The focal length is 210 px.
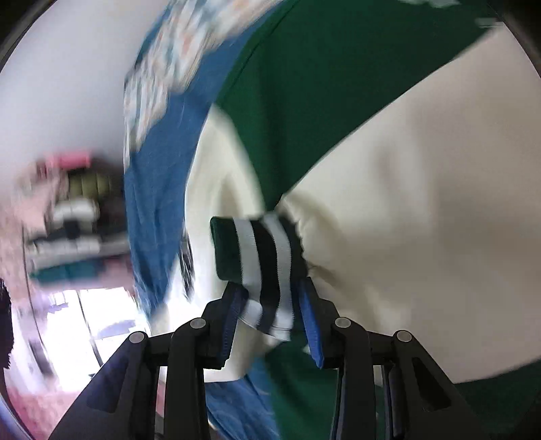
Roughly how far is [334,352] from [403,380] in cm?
2.8

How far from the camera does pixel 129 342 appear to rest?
0.057 m

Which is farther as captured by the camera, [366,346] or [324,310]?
[324,310]

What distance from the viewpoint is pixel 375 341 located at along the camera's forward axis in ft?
0.210

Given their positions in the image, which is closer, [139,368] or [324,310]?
[139,368]

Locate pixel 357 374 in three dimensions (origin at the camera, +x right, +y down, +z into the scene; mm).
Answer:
(26, 44, 47)

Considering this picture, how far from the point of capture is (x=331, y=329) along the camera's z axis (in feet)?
0.228

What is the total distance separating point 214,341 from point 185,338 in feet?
0.036

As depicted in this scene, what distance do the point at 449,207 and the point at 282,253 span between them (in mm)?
87

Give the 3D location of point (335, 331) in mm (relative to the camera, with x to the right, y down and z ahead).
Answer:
(24, 38, 67)

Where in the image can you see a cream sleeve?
(422, 189)

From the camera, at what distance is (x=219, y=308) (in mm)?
84

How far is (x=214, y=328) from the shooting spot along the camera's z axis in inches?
2.85

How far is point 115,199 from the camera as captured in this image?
4.669 ft

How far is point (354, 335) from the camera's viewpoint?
2.49 inches

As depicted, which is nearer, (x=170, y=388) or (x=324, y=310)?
(x=170, y=388)

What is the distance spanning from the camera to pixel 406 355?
0.166ft
